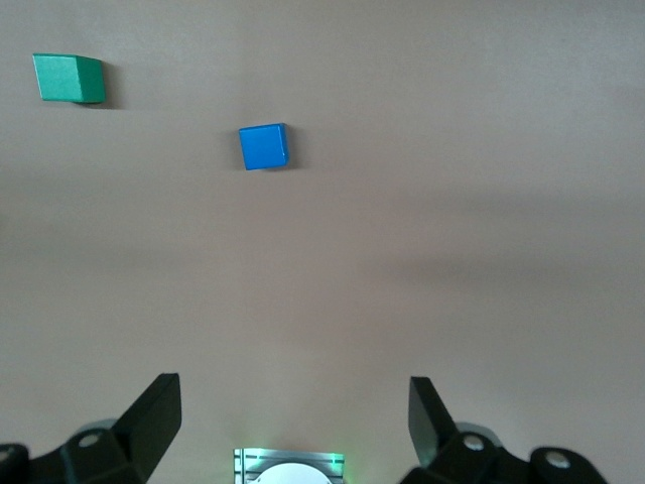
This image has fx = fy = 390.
From the small solid blue cube at [265, 146], how far is the green cube at [69, 79]?
1: 141 mm
2: 231 mm
-> 2
How far from the camera would you say the small solid blue cube at [265, 146] is?
1: 875 mm
2: 468 mm
-> 2
Camera-to-green cube at [69, 79] range?
1: 1727 mm
2: 868 mm
3: 437 mm
-> 3
